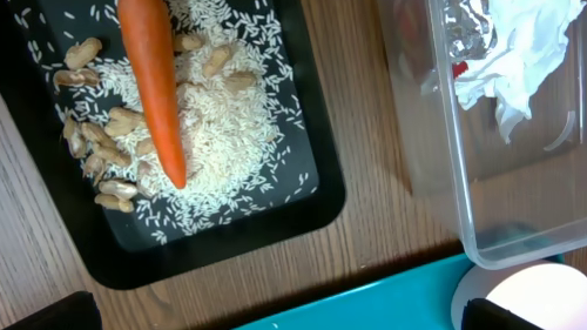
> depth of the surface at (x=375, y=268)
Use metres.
0.336 metres
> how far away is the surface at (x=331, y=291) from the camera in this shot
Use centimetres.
33.4 centimetres
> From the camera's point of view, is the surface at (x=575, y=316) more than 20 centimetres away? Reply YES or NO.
YES
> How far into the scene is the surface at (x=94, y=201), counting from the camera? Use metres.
0.274 metres
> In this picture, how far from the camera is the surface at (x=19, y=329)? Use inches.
2.7 inches
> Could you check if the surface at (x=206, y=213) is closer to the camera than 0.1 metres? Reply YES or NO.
NO
